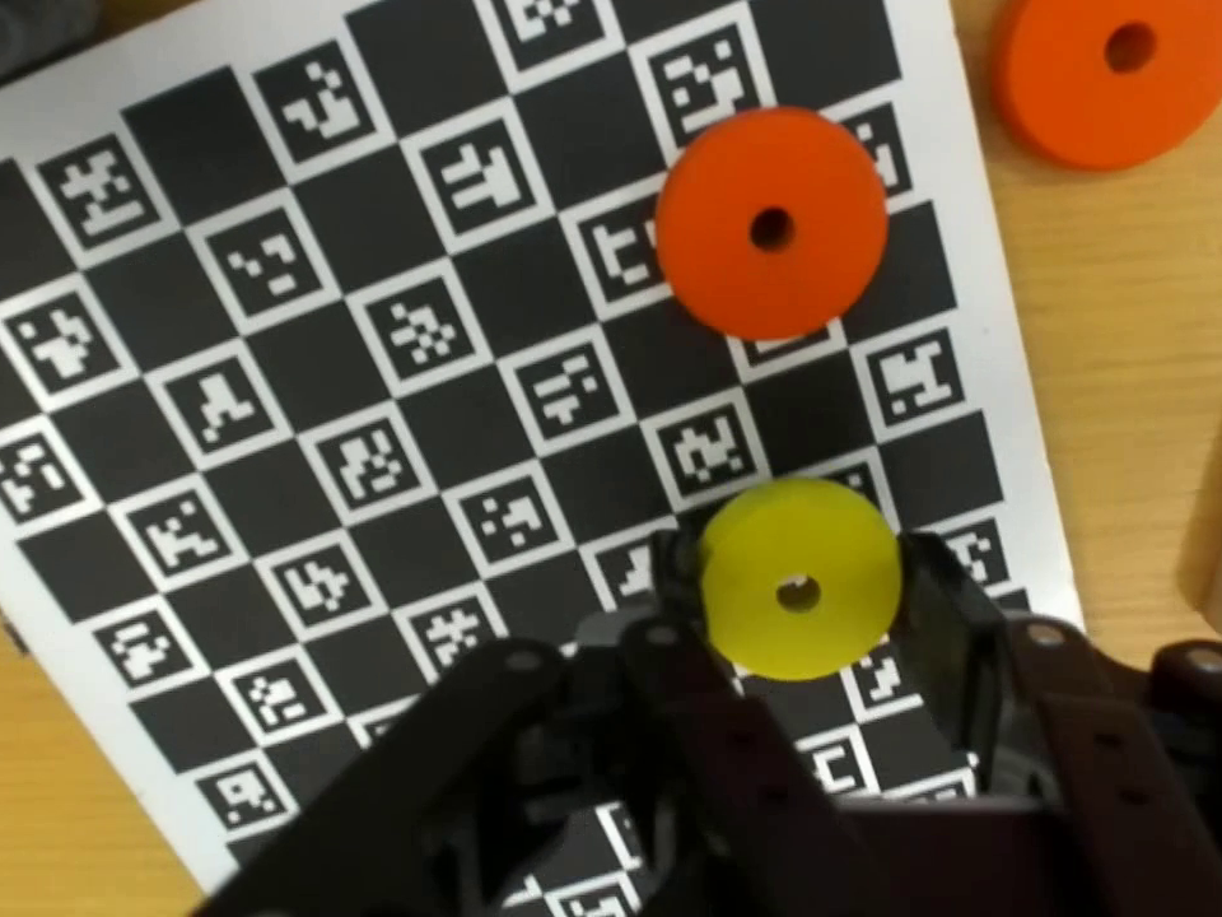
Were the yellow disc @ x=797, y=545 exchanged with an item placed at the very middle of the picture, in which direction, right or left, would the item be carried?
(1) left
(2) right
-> 2
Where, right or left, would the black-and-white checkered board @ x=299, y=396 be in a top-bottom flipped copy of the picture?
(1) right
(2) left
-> 2
